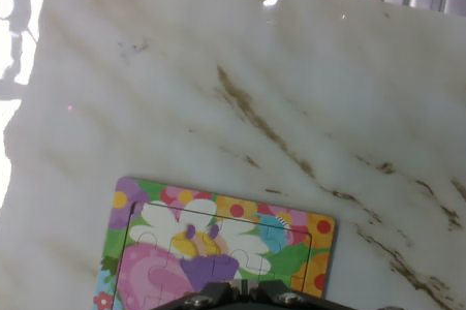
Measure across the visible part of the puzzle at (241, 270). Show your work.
Actual size ≈ 14.8 cm
Edges: (105, 245), (323, 286)
Apparent size = √((323 − 105)² + (286 − 245)²) = 222 px
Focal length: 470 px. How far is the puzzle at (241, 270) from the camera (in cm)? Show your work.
Distance from the camera = focal length × actual size ÷ apparent size = 470 × 14.8 ÷ 222 = 31.3 cm
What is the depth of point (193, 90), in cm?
31.4
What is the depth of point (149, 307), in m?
0.312
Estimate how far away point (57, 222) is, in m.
0.316
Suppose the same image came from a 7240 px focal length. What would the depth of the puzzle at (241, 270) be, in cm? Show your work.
Distance from the camera = focal length × actual size ÷ apparent size = 7240 × 14.8 ÷ 222 = 482.7 cm
